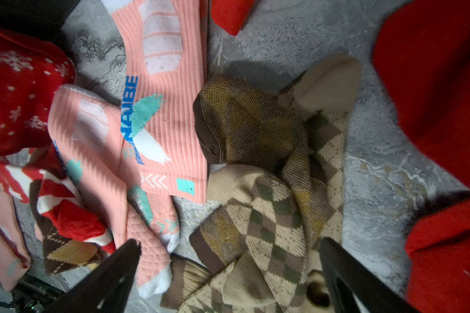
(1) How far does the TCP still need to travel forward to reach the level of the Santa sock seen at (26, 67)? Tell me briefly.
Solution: 13.4 cm in the pointing direction.
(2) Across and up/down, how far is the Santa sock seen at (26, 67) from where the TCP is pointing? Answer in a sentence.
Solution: Translate 20.9 cm to the left and 7.1 cm up.
